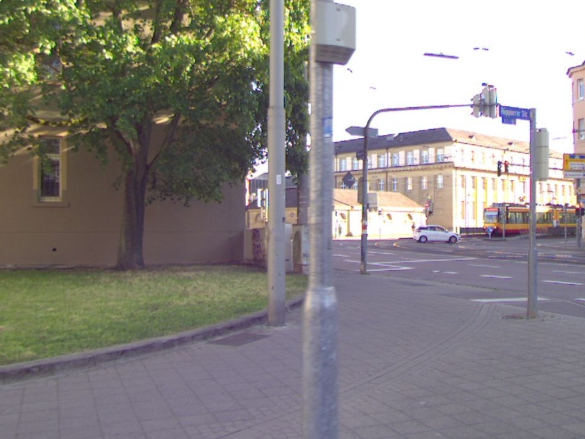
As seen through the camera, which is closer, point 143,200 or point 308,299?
point 308,299

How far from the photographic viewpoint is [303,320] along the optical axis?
1034 cm

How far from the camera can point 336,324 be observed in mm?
9993

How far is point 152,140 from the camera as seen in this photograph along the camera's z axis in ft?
77.0

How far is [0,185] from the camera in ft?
71.6

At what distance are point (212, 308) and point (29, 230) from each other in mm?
13304

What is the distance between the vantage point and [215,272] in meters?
18.0

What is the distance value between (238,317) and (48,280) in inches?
291

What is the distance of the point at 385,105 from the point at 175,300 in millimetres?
12823

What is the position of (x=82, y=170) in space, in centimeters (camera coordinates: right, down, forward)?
(-708, -160, 2269)

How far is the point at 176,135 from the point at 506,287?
1002 centimetres

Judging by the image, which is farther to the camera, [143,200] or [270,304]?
[143,200]

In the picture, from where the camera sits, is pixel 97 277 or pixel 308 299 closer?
pixel 308 299

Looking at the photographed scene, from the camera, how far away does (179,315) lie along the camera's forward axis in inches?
400

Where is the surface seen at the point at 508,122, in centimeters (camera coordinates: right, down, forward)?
(362, -155, 1084)

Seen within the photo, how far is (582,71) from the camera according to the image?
182ft

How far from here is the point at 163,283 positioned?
48.7 ft

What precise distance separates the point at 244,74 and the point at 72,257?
10.9 metres

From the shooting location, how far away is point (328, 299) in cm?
1290

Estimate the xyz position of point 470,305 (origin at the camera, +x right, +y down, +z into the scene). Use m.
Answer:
(3.31, 1.54, 12.04)

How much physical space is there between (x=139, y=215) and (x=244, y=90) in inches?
251

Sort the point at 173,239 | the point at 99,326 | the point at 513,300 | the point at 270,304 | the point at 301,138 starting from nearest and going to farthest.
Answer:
the point at 99,326 < the point at 270,304 < the point at 513,300 < the point at 301,138 < the point at 173,239

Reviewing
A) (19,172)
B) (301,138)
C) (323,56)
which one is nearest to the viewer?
(323,56)
